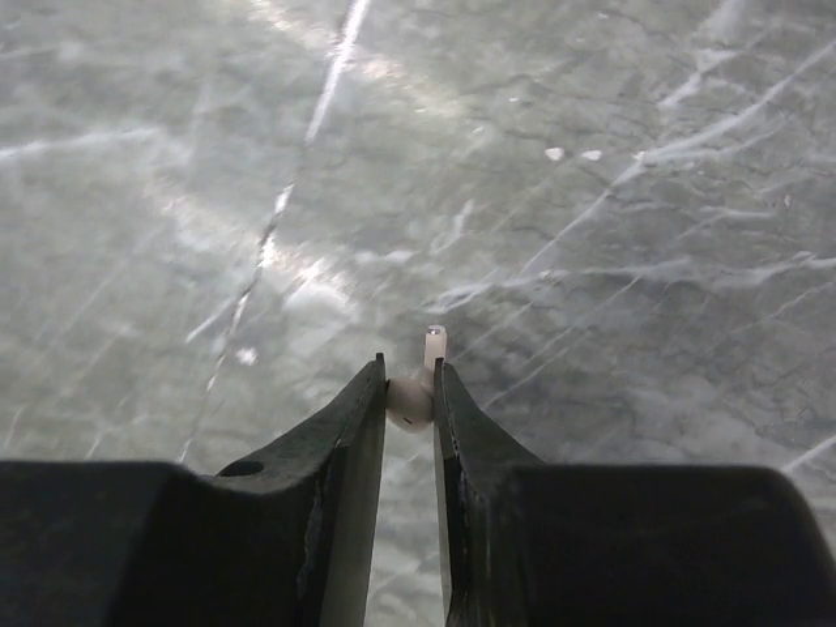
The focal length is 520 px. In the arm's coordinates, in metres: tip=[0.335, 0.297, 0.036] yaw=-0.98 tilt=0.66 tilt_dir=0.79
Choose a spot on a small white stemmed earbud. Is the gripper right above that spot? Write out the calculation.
Small white stemmed earbud: pixel (408, 395)
Where the gripper would land: (422, 351)
Error right in the image ≈ -0.002 m
Error up in the image ≈ -0.011 m
Image right, in the arm's axes = (cos(yaw), sin(yaw)) = (cos(-0.98), sin(-0.98)) = (0.557, -0.830)
Image up, in the arm's axes = (-sin(yaw), cos(yaw)) = (0.830, 0.557)
Move = error right * image right + error up * image up = -0.002 * (0.557, -0.830) + (-0.011) * (0.830, 0.557) = (-0.010, -0.004) m
Goal = tip + move = (0.335, 0.297) + (-0.010, -0.004) = (0.325, 0.293) m
Distance to move = sqrt((-0.010)^2 + (-0.004)^2) = 0.011 m
Lined up (within 0.02 m)? 0.011 < 0.02, so yes
